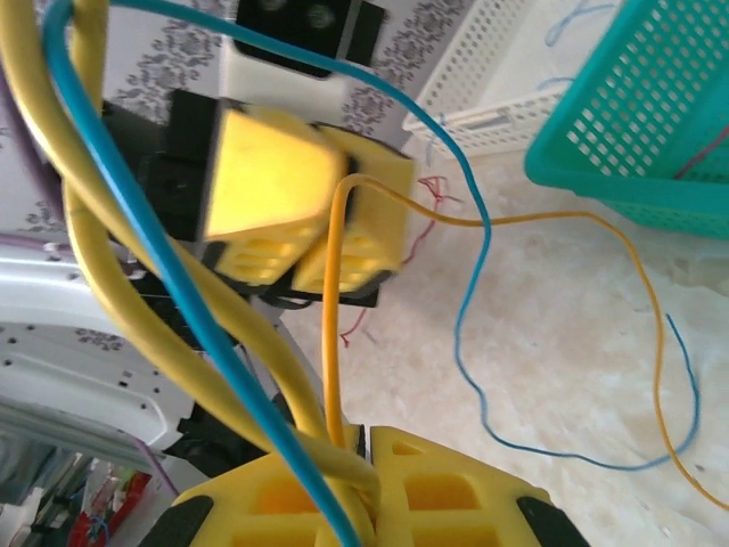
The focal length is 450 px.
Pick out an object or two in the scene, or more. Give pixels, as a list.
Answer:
- blue cable (171, 270)
- yellow-orange strand (333, 331)

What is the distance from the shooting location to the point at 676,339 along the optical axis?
0.966 ft

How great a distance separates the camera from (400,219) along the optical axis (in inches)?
4.82

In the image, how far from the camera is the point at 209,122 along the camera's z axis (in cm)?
15.8

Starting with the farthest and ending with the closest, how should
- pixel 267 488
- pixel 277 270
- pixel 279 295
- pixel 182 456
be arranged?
pixel 182 456
pixel 279 295
pixel 277 270
pixel 267 488

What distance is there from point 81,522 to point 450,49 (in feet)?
3.447

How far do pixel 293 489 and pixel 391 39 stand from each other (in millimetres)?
809

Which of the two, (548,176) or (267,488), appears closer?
(267,488)

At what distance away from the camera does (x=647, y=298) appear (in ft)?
1.057

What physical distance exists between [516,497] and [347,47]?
0.539 ft

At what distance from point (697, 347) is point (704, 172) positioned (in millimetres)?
142

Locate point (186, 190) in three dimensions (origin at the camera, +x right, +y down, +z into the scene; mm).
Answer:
(-64, -32, 161)

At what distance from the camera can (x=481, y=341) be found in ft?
1.356

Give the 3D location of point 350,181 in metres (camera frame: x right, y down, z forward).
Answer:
(-0.003, -0.021, 0.099)

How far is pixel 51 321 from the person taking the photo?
0.975 ft

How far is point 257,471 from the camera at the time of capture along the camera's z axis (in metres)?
0.071

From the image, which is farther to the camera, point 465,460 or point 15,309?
point 15,309

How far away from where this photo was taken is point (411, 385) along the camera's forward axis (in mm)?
447
